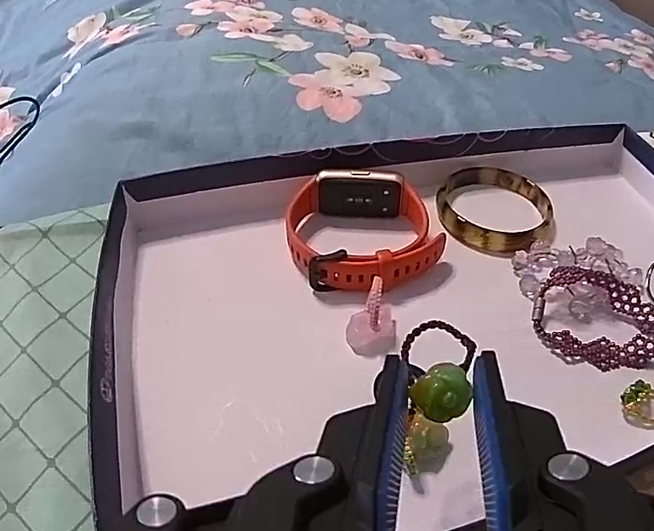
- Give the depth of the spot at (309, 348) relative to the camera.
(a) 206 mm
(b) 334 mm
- (a)
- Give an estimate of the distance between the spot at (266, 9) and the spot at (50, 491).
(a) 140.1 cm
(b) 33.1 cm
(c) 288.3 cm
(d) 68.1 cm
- (d)
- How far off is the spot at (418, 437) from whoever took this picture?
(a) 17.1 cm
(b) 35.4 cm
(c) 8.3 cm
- (a)
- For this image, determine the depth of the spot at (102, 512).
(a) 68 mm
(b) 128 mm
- (b)
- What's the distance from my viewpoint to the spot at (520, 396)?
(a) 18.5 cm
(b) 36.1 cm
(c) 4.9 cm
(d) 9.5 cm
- (a)
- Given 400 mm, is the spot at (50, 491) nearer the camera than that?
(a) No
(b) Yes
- (b)
